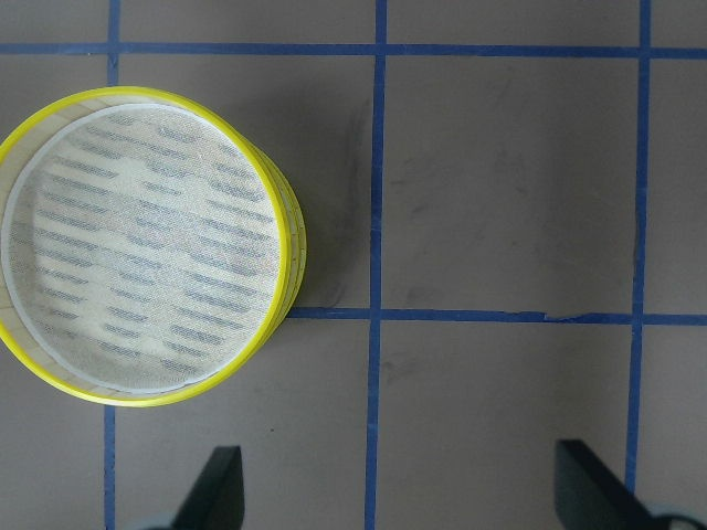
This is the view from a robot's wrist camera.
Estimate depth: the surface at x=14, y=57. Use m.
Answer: Approx. 0.463 meters
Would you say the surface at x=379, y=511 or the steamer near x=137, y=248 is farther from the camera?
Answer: The surface at x=379, y=511
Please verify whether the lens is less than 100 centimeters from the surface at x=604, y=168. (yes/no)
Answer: Yes
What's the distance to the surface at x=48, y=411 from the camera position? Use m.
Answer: Approx. 0.473 meters
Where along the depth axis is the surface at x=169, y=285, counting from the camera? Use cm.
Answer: Approx. 37.9 centimeters
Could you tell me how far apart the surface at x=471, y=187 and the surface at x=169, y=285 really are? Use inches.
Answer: Approx. 10.6 inches
